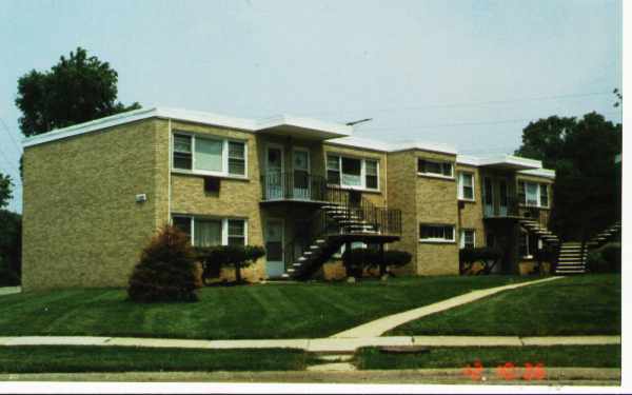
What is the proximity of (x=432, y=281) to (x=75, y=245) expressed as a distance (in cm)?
1253

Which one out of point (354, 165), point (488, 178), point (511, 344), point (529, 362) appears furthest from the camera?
point (488, 178)

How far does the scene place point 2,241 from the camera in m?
55.3

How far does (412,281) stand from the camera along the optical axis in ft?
85.5

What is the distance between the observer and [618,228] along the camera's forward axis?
37.5 metres

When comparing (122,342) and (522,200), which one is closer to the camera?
(122,342)

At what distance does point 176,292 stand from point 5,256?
40560 mm

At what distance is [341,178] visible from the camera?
105 ft

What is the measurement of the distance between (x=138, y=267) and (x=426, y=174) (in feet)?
58.4

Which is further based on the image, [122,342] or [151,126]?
[151,126]

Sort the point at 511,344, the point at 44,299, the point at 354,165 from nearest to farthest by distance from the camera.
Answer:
the point at 511,344, the point at 44,299, the point at 354,165

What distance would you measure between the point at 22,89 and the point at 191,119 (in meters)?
25.0

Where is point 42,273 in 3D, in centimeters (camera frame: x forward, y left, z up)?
(2842, 1011, -280)

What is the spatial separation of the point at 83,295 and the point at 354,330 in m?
10.3

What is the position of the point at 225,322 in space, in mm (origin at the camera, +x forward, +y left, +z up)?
(15797, 1851, -2576)

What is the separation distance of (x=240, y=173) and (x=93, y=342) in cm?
1409

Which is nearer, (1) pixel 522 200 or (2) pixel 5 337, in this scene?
(2) pixel 5 337

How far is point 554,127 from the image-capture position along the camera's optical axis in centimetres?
7406

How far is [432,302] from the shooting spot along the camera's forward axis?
63.1ft

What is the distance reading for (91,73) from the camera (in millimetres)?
46938

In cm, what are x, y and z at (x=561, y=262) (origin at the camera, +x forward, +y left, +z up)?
(3606, -1154, -306)

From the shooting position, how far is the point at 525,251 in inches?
1678

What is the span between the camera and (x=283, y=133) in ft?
94.8
